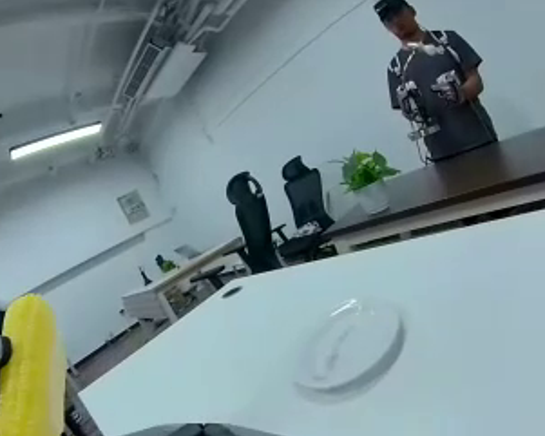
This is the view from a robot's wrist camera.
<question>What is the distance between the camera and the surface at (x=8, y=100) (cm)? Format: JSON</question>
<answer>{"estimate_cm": 240.5}</answer>
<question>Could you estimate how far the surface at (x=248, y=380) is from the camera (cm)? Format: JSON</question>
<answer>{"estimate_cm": 30.2}</answer>
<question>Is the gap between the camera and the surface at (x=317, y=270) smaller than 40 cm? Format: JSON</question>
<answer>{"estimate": false}</answer>
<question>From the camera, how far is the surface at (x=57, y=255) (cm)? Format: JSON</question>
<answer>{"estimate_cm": 363.5}</answer>
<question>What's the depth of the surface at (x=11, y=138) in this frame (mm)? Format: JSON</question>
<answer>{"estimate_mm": 2830}</answer>
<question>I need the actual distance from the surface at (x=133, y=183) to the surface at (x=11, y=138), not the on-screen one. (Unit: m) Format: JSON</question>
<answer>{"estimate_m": 2.367}</answer>
